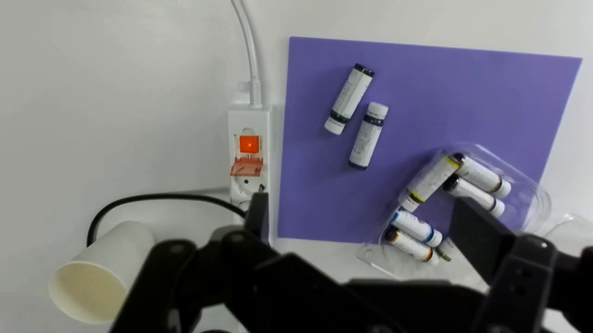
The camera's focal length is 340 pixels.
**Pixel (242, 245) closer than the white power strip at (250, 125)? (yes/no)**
yes

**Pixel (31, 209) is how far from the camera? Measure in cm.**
About 46.1 cm from the camera.

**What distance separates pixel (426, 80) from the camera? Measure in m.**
Close to 0.389 m.

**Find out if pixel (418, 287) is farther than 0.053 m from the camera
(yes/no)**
yes

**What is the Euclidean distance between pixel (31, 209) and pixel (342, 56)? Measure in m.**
It comes to 0.456 m.

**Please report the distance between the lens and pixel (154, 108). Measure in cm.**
The camera is 40.7 cm from pixel (154, 108).

